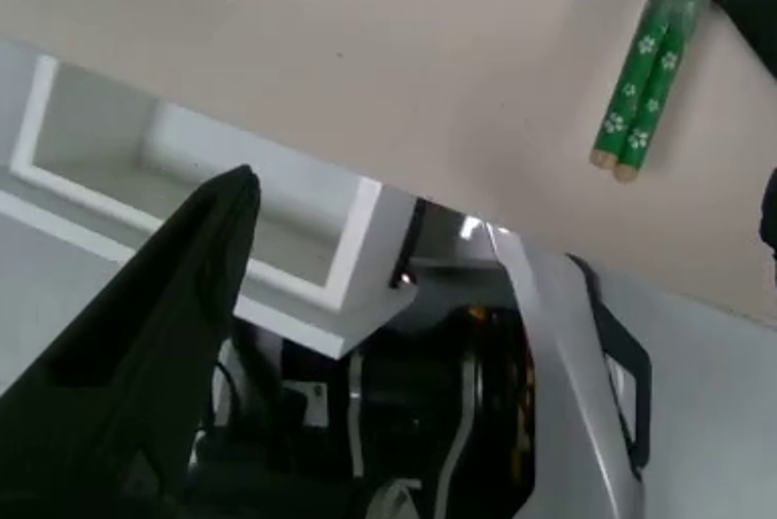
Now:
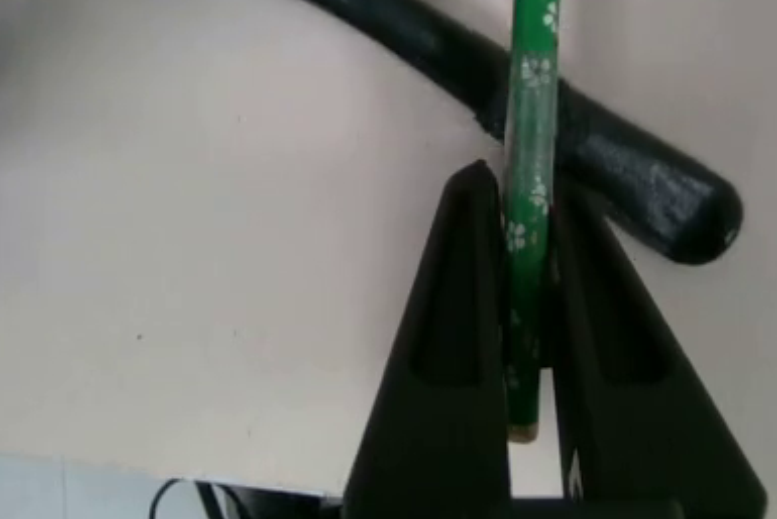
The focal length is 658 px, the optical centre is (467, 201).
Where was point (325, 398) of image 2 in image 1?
[449, 129]
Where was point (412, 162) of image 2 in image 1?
out of view
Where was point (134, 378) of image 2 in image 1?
[323, 82]
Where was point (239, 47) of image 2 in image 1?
out of view
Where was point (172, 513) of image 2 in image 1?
hidden
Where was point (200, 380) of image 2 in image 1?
[368, 95]
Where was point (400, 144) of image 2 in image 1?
out of view
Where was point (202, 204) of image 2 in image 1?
out of view
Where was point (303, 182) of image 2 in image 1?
out of view
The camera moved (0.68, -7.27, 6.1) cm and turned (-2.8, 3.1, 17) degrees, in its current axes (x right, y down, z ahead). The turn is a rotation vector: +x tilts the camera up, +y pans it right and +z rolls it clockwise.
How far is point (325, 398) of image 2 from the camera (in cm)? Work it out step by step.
In image 1: (449, 129)
Lens distortion: small
Without the rotation = (449, 129) rotated by (2.8, -3.1, -17) degrees = (388, 110)
Shift in y = 110 - 398 = -288 px
Pixels from centre = 110 - 201 = -91 px
Depth = (focal length * move down - pixels from centre * move ahead) / shift = (658 * (-7.27) - (-91) * 6.1) / (-288) = (-4783.66 - (-555.1)) / (-288) = -4228.56 / (-288) = 14.7 cm
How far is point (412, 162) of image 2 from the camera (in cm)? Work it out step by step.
In image 1: out of view, so can't triangulate
Estimated depth ~ 13.8 cm
